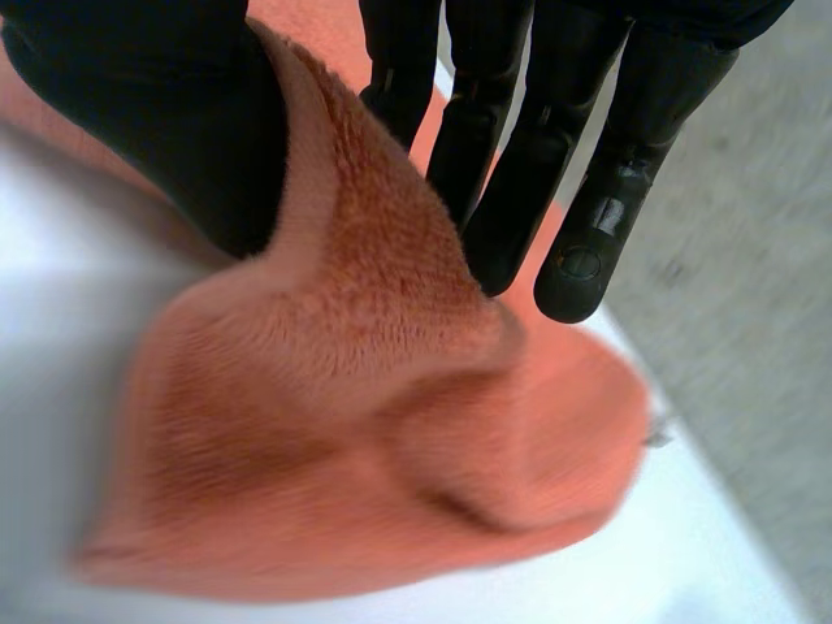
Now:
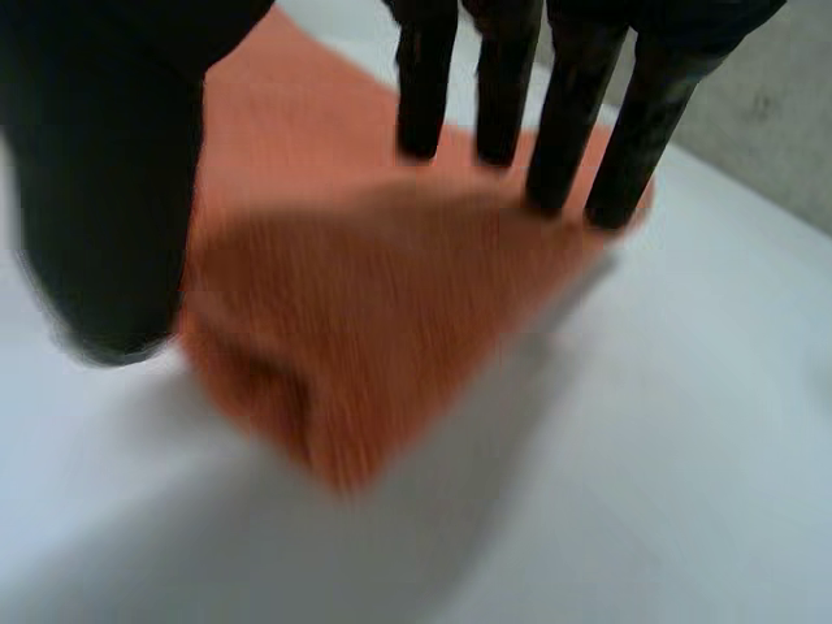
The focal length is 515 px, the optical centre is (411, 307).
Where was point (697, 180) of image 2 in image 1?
[581, 323]
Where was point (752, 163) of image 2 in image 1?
[643, 323]
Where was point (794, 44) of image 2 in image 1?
[722, 225]
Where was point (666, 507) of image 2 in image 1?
out of view
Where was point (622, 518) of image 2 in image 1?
out of view
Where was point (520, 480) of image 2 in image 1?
out of view
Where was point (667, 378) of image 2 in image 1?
out of view
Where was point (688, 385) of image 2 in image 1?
out of view
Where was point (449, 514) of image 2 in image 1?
out of view
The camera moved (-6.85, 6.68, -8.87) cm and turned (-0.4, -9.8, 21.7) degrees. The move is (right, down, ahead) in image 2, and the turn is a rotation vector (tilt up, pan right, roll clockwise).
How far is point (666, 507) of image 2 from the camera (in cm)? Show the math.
Same point in image 1: out of view, so can't triangulate
Depth by eye ≈ 16.0 cm
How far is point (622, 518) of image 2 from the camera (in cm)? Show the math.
Same point in image 1: out of view, so can't triangulate
Depth by eye ≈ 15.1 cm
